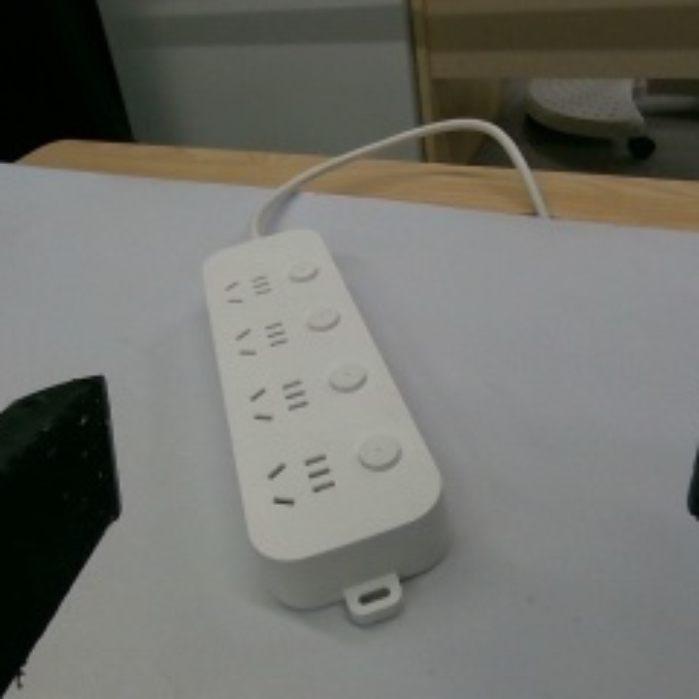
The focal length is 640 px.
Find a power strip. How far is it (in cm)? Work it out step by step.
Position in the image: (339, 473)
Opposite edges: (234, 444), (409, 411)
Size in pixels = √((409 − 234)² + (444 − 411)²) = 178 px
True size ≈ 6.7 cm
Distance from the camera = focal length × true size ÷ size in pixels = 640 × 6.7 ÷ 178 = 24.1 cm
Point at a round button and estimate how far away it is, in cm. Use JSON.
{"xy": [382, 447], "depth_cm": 22.5}
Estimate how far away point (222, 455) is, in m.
0.277
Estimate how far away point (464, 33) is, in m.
1.337
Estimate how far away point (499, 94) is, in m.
1.895
